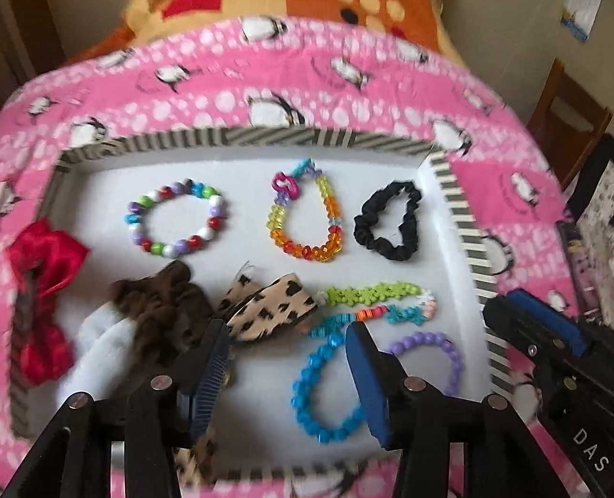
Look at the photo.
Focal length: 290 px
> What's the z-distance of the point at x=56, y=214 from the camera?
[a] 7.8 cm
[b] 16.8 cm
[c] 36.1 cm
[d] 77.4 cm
[b]
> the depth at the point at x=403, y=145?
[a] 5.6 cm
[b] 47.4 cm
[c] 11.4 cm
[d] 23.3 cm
[d]
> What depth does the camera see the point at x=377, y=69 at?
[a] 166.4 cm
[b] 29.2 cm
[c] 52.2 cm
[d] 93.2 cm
[b]
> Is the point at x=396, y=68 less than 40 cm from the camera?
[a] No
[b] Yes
[b]
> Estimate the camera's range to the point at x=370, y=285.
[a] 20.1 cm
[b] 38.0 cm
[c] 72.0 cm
[a]
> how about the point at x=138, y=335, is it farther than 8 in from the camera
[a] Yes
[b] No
[b]
